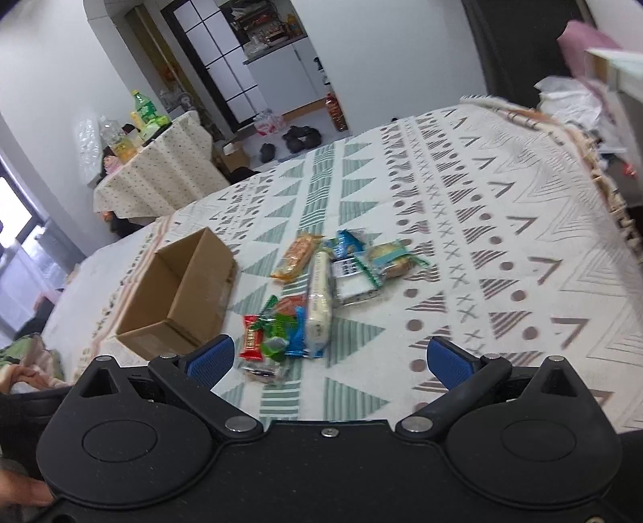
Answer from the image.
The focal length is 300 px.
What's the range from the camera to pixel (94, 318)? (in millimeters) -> About 703 millimeters.
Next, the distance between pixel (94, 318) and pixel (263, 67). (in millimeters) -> Roughly 2606 millimeters.
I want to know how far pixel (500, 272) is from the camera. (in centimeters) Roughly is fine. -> Pixel (500, 272) sits about 31 centimeters away.
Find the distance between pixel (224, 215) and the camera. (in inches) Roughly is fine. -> The depth is 30 inches.
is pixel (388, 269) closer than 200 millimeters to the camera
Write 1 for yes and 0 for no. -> 0
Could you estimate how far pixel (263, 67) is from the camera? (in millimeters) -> It's roughly 2340 millimeters from the lens.
